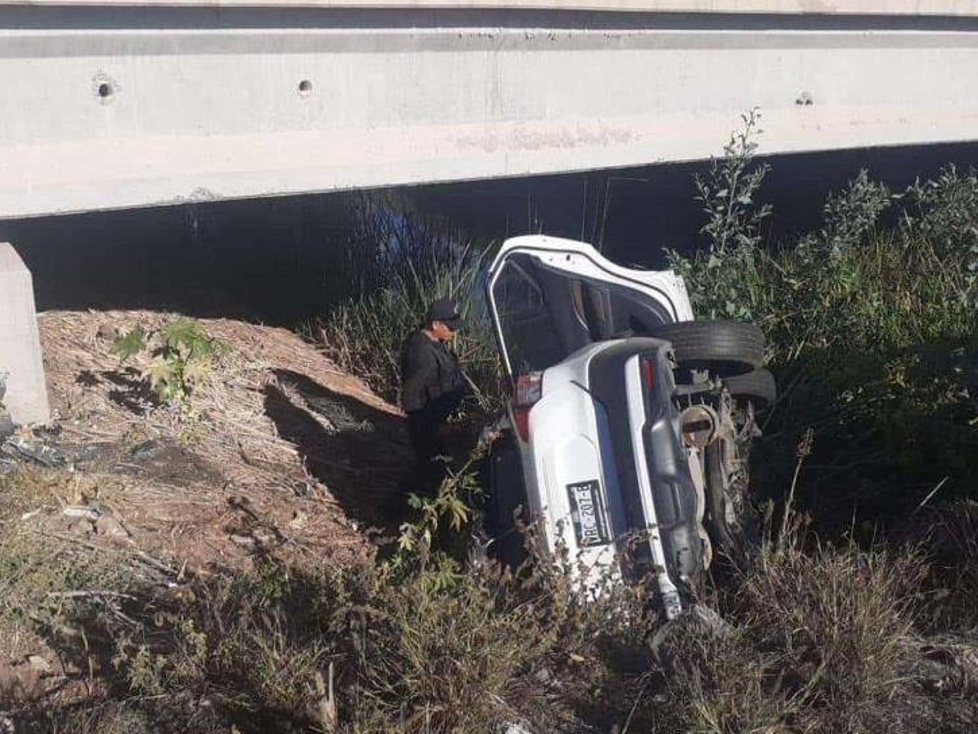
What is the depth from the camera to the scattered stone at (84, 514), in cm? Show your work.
Opposite edges: (62, 509), (101, 516)
Physical size parallel to the image plane ≈ 19.8 cm
Size in pixels = √((101 - 62)² + (516 - 509)²) = 40 px
Focal length ≈ 1160 px
Depth = focal length · physical size / size in pixels = 1160 · 19.8 / 40 = 574.2 cm
